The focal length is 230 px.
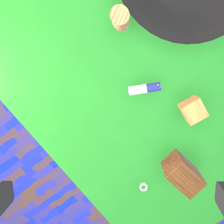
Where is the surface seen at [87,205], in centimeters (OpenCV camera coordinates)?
(-14.6, 57.6, 144.8)

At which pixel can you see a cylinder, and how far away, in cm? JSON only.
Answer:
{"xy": [120, 17], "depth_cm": 28.2}

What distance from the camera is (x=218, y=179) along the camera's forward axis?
0.393 meters

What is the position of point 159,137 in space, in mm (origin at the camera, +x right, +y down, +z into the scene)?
(80, 42, 382)

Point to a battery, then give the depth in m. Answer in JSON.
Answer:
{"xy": [144, 88], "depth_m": 0.351}

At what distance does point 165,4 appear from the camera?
332mm

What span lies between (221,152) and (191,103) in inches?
4.68

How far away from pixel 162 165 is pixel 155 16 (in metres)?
0.231

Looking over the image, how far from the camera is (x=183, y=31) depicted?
12.85 inches

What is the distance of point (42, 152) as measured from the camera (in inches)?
54.56

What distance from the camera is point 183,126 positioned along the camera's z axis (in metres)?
0.375

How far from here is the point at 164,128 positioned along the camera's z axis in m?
0.378

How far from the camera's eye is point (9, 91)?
1.249 ft

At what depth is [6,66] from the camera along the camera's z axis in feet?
1.220

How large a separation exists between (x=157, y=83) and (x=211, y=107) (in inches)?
3.98

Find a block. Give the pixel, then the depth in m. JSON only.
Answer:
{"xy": [183, 174], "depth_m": 0.335}

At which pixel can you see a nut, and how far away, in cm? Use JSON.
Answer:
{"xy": [143, 188], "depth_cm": 40.2}

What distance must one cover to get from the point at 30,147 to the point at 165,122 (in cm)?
116.3
